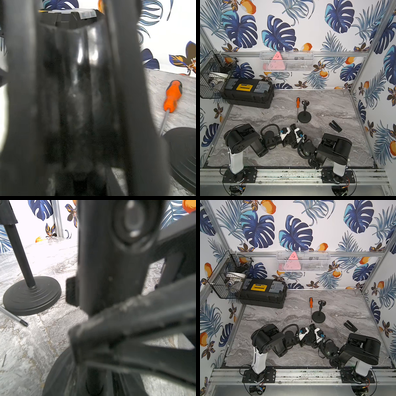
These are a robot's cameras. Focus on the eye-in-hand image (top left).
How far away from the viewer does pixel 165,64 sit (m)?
0.579
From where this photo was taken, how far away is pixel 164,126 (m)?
0.321
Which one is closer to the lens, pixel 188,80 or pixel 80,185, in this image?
pixel 80,185
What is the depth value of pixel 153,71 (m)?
0.542
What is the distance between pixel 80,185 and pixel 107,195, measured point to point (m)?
0.011
